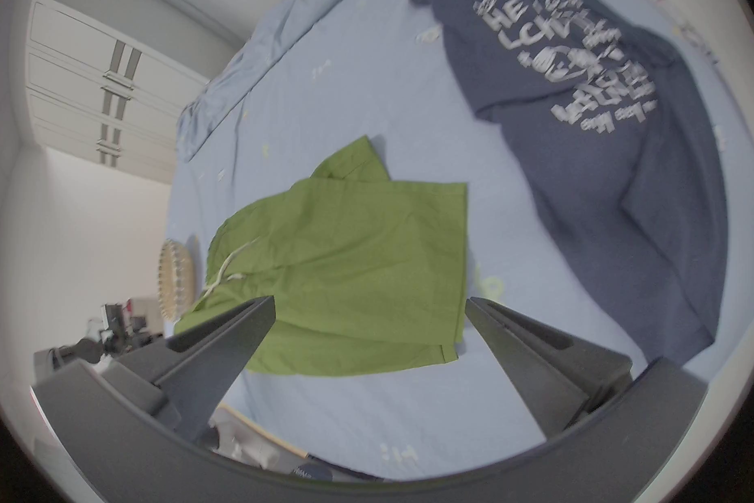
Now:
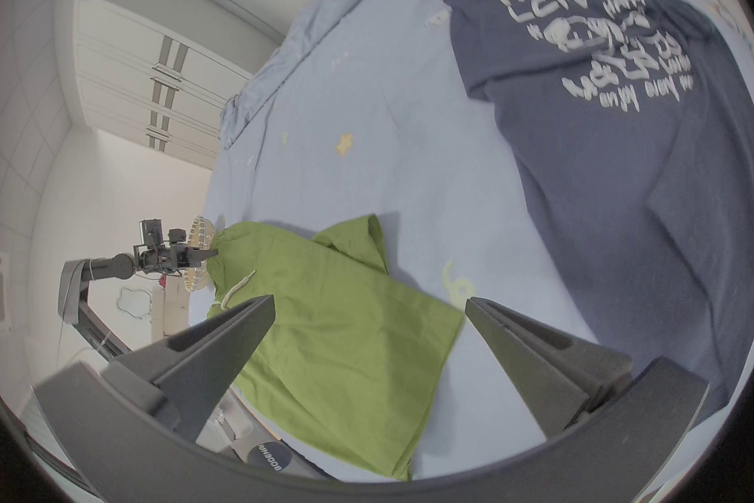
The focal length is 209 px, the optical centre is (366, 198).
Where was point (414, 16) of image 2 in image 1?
[403, 29]
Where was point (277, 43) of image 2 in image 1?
[236, 47]
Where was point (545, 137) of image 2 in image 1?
[545, 158]
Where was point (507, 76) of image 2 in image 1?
[508, 102]
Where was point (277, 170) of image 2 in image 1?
[263, 186]
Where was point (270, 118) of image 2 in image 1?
[241, 128]
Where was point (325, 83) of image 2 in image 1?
[308, 93]
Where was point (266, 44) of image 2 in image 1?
[224, 48]
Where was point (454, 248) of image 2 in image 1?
[478, 252]
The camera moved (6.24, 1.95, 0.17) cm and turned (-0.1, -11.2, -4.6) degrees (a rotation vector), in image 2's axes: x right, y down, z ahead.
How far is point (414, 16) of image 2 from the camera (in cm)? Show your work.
In image 1: (403, 29)
Lens distortion: too large to triangulate
Estimated depth ≈ 27.3 cm
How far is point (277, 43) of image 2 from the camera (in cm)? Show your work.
In image 1: (236, 47)
Lens distortion: too large to triangulate
Estimated depth ≈ 134.0 cm
